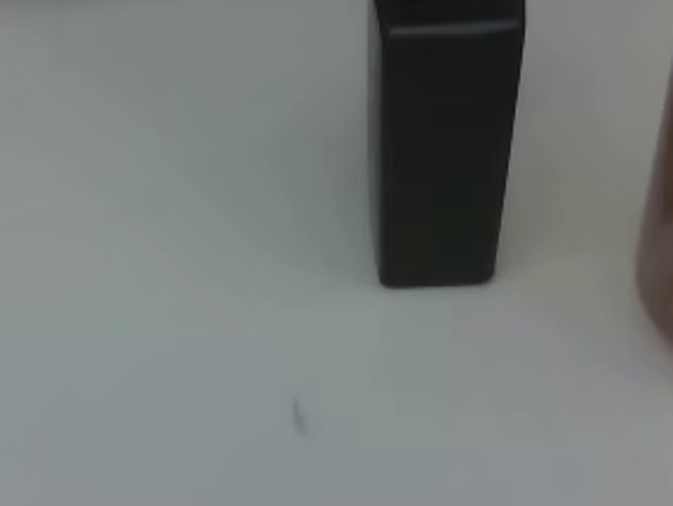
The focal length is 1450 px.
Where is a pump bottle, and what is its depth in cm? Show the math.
Pixel: (452, 87)
Endpoints: (374, 9), (522, 11)
Size in pixels = √((522 − 374)² + (11 − 9)²) = 148 px
True size ≈ 3.4 cm
Distance from the camera = focal length × true size ÷ size in pixels = 1450 × 3.4 ÷ 148 = 33.3 cm
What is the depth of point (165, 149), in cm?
46.8
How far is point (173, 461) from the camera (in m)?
0.402
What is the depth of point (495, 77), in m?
0.353
